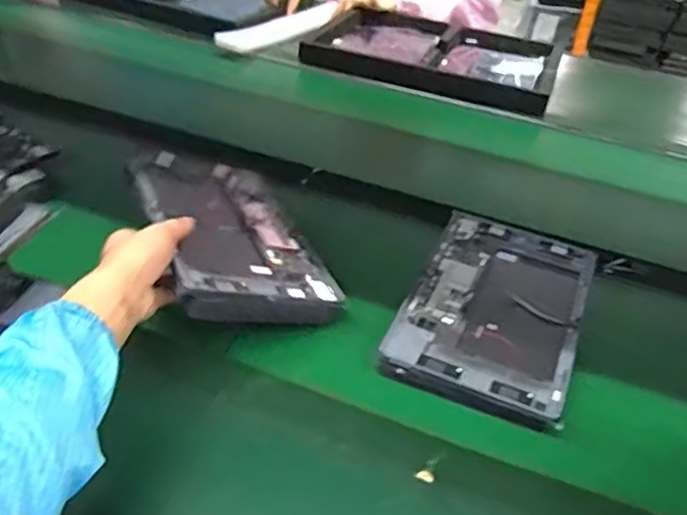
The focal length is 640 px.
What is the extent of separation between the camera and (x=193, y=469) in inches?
19.89

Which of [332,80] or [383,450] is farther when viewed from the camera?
[332,80]

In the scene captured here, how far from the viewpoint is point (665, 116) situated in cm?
259.9

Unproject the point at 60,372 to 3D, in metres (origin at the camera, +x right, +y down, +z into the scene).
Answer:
(-0.171, 0.070, 0.394)

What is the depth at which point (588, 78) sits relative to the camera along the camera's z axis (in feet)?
8.86

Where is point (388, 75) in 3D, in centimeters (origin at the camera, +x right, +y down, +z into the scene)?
(8.0, -32.1, 112.6)

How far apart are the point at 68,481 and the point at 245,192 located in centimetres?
41.3

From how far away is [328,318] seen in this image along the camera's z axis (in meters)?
0.60

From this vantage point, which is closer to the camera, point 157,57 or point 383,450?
point 383,450

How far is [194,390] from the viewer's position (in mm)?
535

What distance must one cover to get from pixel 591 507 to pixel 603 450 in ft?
0.27

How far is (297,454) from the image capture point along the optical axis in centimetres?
51.4

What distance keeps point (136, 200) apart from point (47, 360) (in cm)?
26.6

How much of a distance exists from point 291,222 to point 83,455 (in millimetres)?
374

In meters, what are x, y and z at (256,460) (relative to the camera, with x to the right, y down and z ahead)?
(-0.069, 0.161, 0.509)

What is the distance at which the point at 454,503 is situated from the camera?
48.0cm

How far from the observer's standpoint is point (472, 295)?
64.2cm

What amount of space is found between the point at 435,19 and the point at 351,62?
30.5 centimetres

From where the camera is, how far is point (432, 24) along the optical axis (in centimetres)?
132.4

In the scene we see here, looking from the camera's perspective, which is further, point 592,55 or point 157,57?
point 592,55

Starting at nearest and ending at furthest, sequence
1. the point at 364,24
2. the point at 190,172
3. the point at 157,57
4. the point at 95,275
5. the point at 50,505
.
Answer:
the point at 50,505 < the point at 95,275 < the point at 190,172 < the point at 364,24 < the point at 157,57

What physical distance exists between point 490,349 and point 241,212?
0.30 meters

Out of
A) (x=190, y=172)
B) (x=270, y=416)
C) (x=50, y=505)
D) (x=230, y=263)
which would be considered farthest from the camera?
(x=190, y=172)
